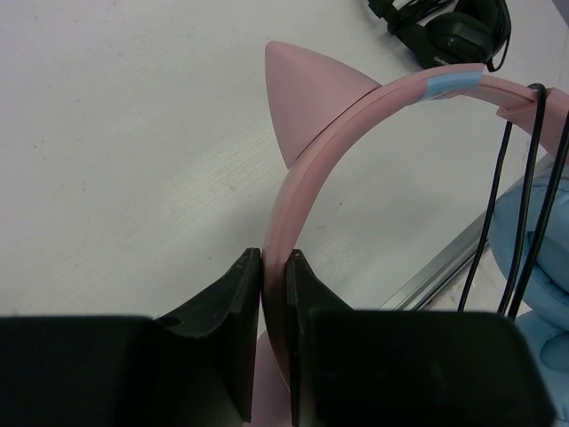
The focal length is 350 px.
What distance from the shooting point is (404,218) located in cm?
42.3

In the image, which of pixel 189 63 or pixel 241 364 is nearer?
pixel 241 364

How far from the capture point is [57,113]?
1.096 feet

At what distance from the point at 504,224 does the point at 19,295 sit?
380 millimetres

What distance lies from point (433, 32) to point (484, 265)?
11.52 inches

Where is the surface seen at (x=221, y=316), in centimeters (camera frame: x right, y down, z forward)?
(-1.5, 2.3, 8.0)

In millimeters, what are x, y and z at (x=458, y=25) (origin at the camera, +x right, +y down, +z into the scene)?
(197, -222, 396)

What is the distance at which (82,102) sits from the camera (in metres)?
0.34

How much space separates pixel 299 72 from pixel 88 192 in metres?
0.28

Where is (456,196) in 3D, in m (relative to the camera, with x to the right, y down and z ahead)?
(0.220, -0.028, 0.448)

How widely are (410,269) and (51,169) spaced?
1.309 feet

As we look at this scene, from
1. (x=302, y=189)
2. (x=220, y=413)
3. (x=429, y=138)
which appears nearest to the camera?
(x=220, y=413)

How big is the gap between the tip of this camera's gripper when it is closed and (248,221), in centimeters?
22.6

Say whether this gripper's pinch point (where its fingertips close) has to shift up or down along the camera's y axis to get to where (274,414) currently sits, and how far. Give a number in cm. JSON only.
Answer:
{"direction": "down", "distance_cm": 6.5}

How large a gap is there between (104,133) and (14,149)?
79 mm

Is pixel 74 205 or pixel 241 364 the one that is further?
pixel 74 205

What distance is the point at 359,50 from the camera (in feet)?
1.42

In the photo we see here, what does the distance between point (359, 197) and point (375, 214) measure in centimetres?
2.9

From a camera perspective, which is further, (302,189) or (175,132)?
(175,132)

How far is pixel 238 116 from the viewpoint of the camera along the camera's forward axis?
38.2cm

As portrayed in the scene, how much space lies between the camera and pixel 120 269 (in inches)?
13.15

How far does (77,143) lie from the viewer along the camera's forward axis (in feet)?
1.10

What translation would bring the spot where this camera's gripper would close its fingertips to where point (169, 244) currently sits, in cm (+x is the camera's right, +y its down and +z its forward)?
(-11.2, 1.0, 19.9)

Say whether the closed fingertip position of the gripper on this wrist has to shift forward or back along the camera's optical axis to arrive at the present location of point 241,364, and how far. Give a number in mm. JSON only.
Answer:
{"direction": "back", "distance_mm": 60}

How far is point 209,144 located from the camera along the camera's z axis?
370mm

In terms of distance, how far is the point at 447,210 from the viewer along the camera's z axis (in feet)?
1.45

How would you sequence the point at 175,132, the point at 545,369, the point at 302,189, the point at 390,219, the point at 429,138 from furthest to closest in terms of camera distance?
the point at 429,138 > the point at 390,219 > the point at 175,132 > the point at 545,369 > the point at 302,189
